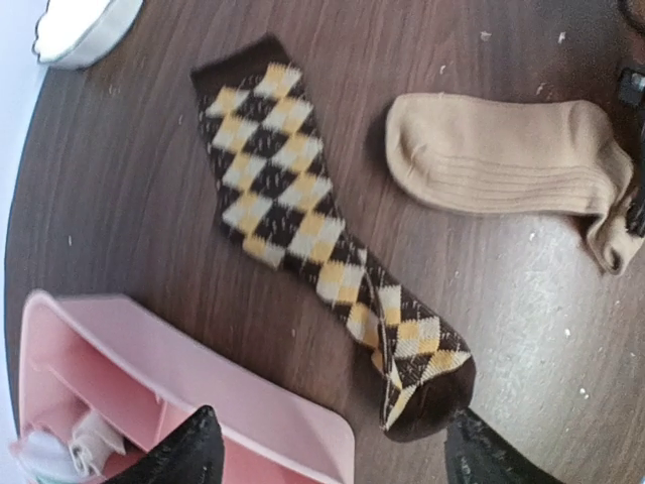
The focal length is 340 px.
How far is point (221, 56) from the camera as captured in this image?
0.748 ft

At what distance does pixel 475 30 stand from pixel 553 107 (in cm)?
8.0

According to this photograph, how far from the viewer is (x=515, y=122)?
0.196 m

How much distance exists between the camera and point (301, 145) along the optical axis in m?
0.208

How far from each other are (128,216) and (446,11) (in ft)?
0.967

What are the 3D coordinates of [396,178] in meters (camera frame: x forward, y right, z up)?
(0.205, 0.041, 0.045)

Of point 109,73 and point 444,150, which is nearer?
point 444,150

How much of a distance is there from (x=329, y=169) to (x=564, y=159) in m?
0.164

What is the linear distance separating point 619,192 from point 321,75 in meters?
0.232

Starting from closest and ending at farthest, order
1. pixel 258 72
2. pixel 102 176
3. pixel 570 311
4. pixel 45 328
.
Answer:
pixel 45 328 → pixel 570 311 → pixel 258 72 → pixel 102 176

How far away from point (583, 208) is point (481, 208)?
0.075m

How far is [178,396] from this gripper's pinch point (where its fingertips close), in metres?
0.086

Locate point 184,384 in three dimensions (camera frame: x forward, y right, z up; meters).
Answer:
(0.153, -0.074, -0.067)

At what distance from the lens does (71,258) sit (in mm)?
248

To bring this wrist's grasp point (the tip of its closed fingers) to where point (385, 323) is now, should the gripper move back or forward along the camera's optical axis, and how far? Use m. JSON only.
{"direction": "forward", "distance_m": 0.106}

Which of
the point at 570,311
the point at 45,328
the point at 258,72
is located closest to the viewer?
the point at 45,328

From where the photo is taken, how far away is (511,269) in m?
0.197

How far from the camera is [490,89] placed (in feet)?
0.652

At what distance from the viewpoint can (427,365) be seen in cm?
19.9

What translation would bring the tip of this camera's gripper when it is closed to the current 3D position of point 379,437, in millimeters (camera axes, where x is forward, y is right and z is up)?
(115, 32, -74)

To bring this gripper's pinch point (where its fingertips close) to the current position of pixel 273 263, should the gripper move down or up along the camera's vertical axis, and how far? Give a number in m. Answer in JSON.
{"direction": "up", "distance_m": 0.046}

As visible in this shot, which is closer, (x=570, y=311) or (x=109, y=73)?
(x=570, y=311)

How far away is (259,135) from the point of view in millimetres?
212

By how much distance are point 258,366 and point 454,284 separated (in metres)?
0.140

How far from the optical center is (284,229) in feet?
0.642

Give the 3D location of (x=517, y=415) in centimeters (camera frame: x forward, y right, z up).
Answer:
(19.4, 13.0, -11.4)
